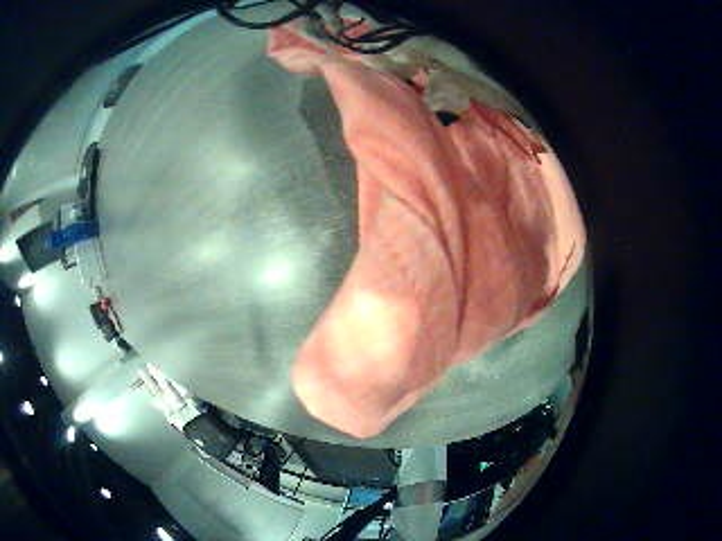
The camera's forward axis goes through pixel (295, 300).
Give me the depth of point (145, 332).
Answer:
The distance from the camera to point (145, 332) is 355 millimetres.
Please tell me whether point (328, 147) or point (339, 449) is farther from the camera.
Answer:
Of point (328, 147) and point (339, 449), the one sitting further away is point (339, 449).
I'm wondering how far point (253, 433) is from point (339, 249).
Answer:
The Euclidean distance from point (339, 249) to point (253, 433) measures 1601 millimetres.
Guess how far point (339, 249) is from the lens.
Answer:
From the look of it, point (339, 249) is 102 millimetres from the camera.
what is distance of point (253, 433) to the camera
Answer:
From the look of it, point (253, 433) is 1152 millimetres from the camera.
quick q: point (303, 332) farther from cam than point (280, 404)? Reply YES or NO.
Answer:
NO
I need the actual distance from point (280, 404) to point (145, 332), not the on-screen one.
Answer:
Measured point to point, point (280, 404) and point (145, 332) are 414 millimetres apart.
